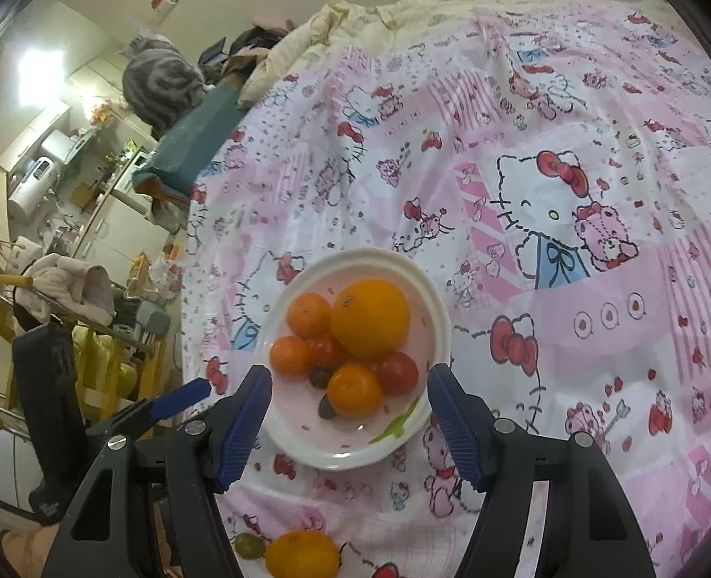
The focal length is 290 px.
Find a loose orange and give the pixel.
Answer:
(302, 565)

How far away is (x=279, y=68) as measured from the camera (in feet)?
2.07

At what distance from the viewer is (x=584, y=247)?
168mm

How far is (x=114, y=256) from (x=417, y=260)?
251.8 centimetres

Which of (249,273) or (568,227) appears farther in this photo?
(249,273)

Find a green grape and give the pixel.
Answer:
(248,545)

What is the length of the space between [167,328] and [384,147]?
1842 mm

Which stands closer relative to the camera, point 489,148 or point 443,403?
point 443,403

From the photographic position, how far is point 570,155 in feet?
0.61

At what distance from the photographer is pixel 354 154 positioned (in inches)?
13.22

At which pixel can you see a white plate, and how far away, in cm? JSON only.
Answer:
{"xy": [355, 460], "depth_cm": 18.6}

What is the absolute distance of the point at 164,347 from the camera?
1.26 meters

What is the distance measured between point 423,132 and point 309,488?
391 millimetres

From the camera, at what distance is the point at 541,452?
0.06 m

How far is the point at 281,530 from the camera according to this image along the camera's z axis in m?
0.20

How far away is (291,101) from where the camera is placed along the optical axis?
508mm

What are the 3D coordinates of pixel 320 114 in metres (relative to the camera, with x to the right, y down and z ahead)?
(-0.059, -0.305, 0.441)

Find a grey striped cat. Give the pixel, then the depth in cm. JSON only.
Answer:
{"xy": [162, 90], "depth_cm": 41.6}

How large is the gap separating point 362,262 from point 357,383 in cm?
11.5

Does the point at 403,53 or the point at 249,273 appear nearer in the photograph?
the point at 249,273

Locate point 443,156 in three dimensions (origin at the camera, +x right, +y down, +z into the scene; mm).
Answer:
(93, -140, 277)
